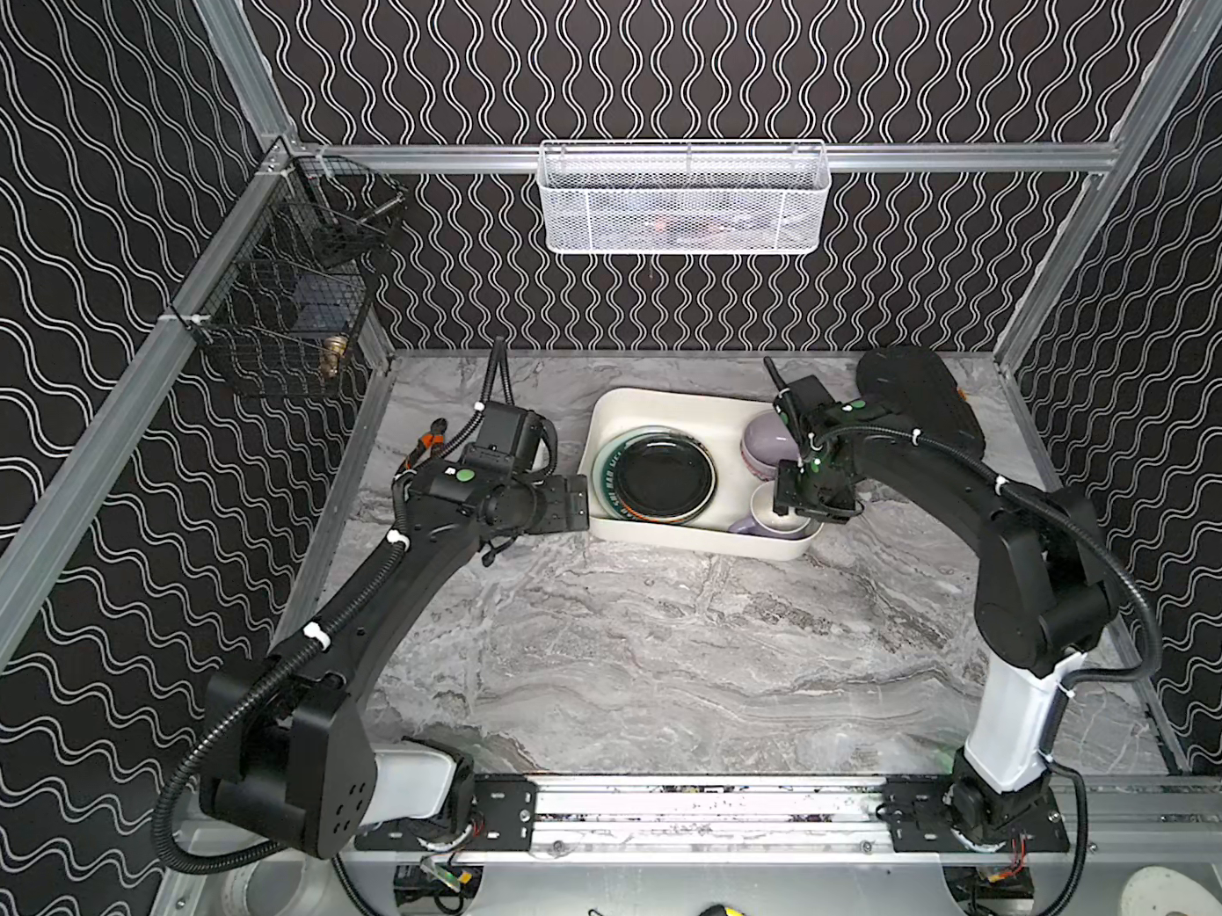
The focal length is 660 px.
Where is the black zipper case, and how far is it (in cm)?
(930, 380), 111.0 cm
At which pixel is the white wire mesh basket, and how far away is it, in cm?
(764, 204), 96.3 cm
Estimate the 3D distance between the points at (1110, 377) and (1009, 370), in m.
0.300
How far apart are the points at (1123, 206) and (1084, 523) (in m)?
0.687
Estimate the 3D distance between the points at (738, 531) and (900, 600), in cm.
25.0
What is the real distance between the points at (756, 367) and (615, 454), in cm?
33.4
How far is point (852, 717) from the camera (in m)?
0.831
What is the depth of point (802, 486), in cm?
81.9
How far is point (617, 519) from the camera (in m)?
0.962
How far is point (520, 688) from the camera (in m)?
0.854
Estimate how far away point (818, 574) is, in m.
0.952
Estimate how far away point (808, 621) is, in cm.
91.2
